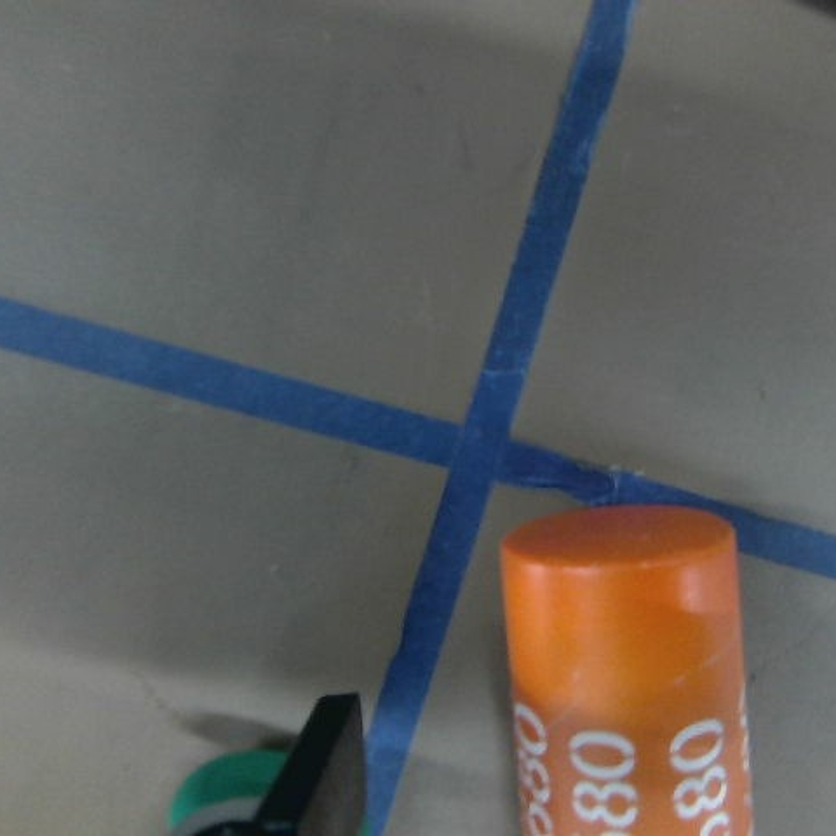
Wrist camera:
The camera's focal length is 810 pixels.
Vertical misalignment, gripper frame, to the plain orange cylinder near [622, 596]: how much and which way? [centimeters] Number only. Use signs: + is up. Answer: 2.9
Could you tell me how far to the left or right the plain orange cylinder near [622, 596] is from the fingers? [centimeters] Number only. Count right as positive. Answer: 0.2
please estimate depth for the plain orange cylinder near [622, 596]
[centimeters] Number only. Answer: 14.0
